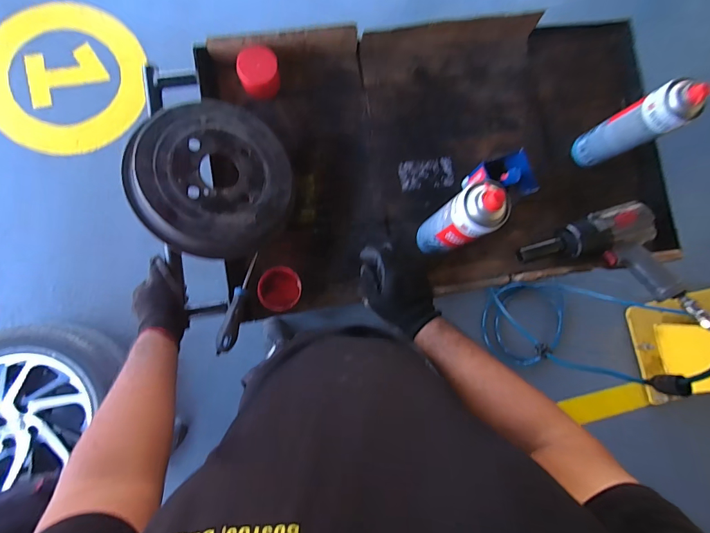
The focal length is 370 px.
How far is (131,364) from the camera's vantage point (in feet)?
1.513

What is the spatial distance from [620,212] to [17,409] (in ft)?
5.455

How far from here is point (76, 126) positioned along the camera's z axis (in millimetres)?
1481

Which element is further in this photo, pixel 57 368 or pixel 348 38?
pixel 57 368

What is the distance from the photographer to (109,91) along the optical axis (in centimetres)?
148.2

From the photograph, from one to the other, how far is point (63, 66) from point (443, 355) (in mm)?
1845

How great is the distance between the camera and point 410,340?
1.773ft

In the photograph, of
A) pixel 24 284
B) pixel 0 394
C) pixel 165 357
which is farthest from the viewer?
pixel 24 284

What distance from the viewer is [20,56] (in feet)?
4.856

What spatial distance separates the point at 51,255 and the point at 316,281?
53.41 inches

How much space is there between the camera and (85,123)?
1.466 meters

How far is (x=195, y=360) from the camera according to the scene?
4.323 ft

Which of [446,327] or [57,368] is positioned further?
[57,368]

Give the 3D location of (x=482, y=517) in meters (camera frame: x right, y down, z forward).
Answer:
(0.097, 0.191, 0.279)

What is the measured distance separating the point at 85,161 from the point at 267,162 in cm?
132.3

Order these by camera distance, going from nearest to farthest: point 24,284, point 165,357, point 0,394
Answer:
1. point 165,357
2. point 0,394
3. point 24,284

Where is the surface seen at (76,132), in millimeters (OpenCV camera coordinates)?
(-1109, -534, 1465)

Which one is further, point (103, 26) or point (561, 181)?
point (103, 26)

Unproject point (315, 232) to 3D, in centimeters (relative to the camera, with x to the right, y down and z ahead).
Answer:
(-6.8, -5.9, 63.3)

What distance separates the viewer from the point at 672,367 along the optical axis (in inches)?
58.50

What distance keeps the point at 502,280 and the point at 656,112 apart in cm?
32.5

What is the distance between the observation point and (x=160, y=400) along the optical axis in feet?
1.451

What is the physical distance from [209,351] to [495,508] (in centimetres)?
124.5
